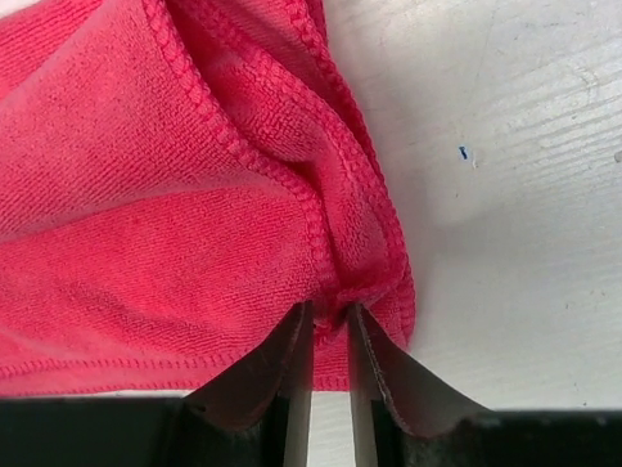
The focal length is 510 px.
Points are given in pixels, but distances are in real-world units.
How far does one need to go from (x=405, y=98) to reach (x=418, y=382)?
0.09 m

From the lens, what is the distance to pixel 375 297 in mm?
155

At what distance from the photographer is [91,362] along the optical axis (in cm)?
20.7

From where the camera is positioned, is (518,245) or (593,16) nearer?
(593,16)

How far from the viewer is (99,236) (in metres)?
0.17

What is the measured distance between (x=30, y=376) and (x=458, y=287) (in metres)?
0.19

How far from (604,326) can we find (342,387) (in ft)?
0.29

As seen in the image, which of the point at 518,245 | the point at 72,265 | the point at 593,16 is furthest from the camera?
the point at 72,265

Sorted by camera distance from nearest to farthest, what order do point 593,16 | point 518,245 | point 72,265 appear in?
point 593,16 < point 518,245 < point 72,265

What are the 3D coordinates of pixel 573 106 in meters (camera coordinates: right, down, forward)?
(0.072, -0.035, 0.135)

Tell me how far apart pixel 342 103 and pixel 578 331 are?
0.11 m

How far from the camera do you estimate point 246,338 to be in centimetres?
17.6

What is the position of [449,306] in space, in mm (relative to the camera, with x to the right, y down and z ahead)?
(47, 25, 168)

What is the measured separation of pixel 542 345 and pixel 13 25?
0.20m

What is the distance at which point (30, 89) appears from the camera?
0.466ft

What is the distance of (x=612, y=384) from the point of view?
164mm

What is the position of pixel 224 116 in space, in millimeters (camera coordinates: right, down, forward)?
(-21, -29, 127)

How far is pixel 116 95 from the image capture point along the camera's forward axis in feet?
0.43

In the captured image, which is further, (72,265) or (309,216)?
(72,265)

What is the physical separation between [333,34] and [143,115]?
57 mm

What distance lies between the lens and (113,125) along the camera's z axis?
0.434ft

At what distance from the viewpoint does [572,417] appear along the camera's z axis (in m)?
0.03

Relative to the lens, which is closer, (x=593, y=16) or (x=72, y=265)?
(x=593, y=16)
